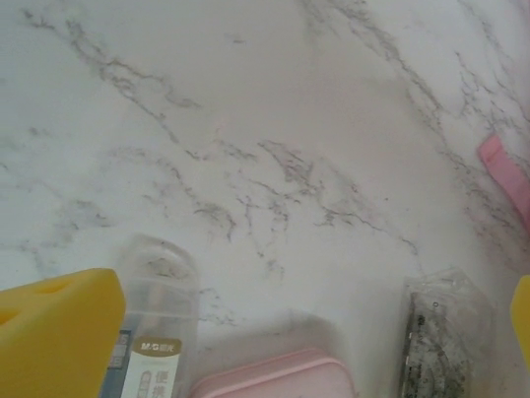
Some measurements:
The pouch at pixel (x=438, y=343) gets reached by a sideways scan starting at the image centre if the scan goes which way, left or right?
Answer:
right
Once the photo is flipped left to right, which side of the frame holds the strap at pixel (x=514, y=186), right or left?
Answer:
left
